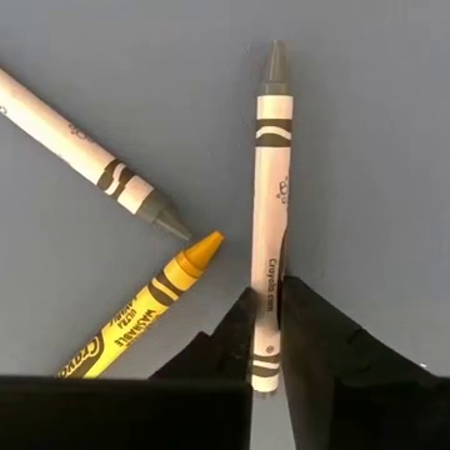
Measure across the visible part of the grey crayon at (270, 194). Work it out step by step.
Real size ≈ 9.1 cm
Edges: (262, 395), (277, 42)
Size in pixels = √((277 − 262)² + (395 − 42)²) = 353 px
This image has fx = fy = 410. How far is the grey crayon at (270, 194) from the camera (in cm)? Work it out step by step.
Depth = focal length × real size / size in pixels = 410 × 9.1 / 353 = 10.6 cm
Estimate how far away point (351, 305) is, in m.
0.112
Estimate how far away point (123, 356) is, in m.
0.122
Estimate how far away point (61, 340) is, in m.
0.122
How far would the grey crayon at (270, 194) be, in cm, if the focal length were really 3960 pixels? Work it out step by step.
Depth = focal length × real size / size in pixels = 3960 × 9.1 / 353 = 102.1 cm
